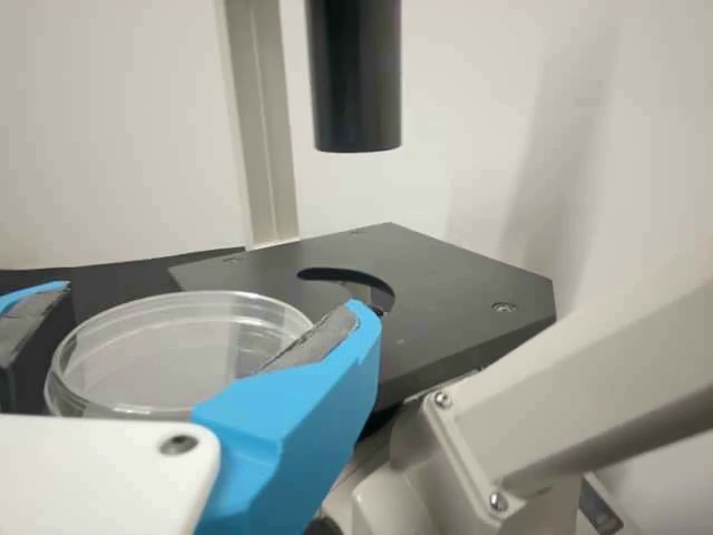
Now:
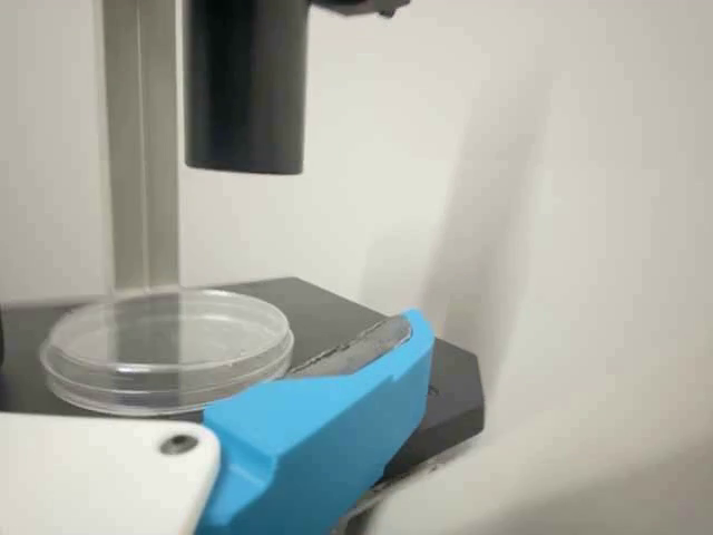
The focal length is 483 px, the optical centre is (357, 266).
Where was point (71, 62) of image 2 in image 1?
[191, 111]
